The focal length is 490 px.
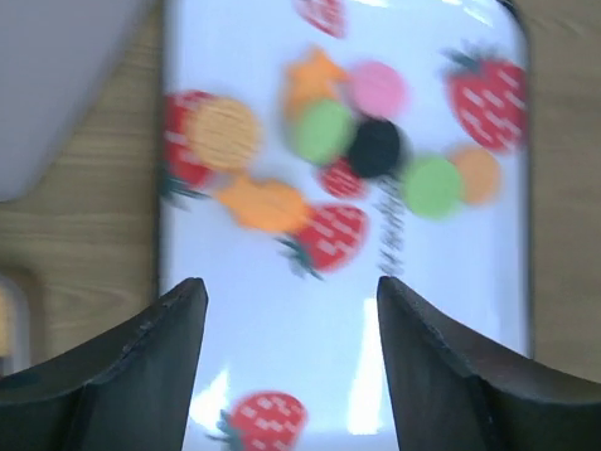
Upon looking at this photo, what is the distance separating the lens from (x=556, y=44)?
39.6cm

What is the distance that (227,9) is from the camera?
13.25 inches

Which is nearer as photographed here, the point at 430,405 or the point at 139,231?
the point at 430,405

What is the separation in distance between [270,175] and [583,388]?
0.280 meters

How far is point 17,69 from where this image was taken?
1.031ft

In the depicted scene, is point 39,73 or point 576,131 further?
point 576,131

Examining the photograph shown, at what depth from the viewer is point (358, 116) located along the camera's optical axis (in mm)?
346

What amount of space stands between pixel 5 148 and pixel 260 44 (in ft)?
0.589

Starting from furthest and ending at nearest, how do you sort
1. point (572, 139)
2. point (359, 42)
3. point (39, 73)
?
point (572, 139)
point (359, 42)
point (39, 73)

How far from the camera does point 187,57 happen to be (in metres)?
0.327

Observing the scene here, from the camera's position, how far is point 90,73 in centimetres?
32.3

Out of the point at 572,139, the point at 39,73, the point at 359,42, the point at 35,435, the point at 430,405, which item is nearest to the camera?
the point at 35,435

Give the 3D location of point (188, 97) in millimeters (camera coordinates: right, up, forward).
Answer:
(-74, 84, 324)

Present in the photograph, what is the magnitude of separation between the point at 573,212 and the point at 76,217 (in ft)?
1.211

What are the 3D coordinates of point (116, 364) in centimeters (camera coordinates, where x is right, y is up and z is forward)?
(-3.2, -2.4, 8.4)

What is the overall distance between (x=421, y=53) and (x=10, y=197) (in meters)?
0.301

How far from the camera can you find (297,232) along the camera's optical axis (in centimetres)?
34.0

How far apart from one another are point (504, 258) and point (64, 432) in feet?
1.170

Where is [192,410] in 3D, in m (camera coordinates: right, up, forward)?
(-0.071, -0.120, 0.317)

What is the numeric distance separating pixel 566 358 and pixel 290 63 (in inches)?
12.09

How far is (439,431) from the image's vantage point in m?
0.091

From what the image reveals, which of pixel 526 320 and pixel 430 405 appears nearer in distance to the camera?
pixel 430 405

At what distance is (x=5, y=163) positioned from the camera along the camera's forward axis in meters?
0.309
